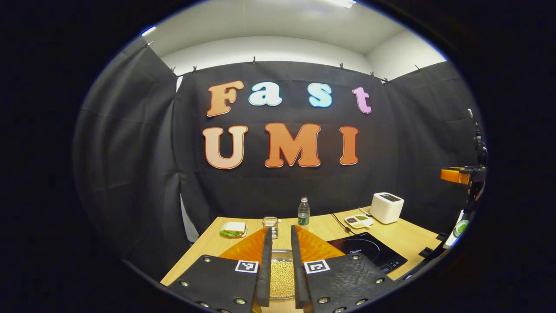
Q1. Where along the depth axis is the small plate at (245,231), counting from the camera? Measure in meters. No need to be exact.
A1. 0.60 meters

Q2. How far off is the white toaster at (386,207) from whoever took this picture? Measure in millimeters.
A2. 511 millimeters

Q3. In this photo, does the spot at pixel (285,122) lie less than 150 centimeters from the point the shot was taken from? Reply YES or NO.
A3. YES

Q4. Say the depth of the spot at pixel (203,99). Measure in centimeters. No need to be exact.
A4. 82 centimeters

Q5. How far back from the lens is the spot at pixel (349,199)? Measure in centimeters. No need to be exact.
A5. 88 centimeters

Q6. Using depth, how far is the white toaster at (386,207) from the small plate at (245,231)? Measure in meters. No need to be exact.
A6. 0.74 meters

